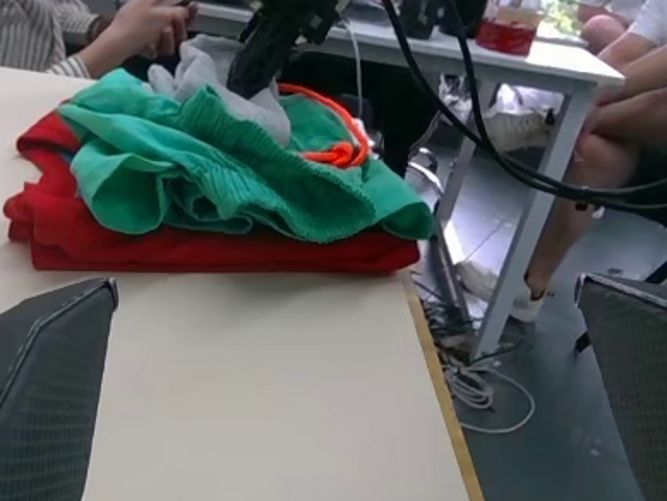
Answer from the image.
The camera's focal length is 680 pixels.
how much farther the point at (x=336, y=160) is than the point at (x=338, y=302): 6.8 cm.
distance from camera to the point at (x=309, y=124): 48.2 cm.
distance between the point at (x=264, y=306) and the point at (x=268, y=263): 3.1 cm.
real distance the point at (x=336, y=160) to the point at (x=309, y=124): 5.9 cm.
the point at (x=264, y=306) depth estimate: 35.2 cm.
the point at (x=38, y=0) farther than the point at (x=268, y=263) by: 48.9 cm.
